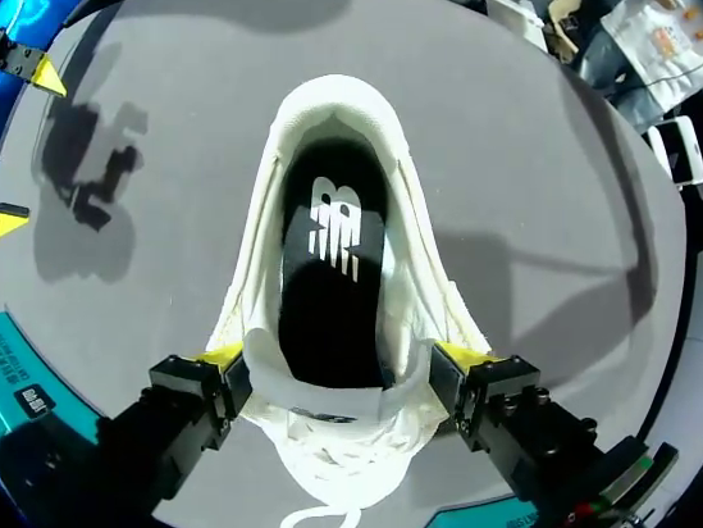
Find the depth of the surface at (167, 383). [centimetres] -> About 6.4 cm
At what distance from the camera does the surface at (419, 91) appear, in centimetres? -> About 20.2 cm
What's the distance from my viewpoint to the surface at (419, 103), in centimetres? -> About 20.2 cm
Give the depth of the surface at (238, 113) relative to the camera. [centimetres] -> About 19.2 cm
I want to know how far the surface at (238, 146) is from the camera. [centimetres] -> About 19.3 cm
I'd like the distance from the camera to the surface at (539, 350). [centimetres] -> About 21.6 cm
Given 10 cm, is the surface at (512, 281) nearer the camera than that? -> Nope
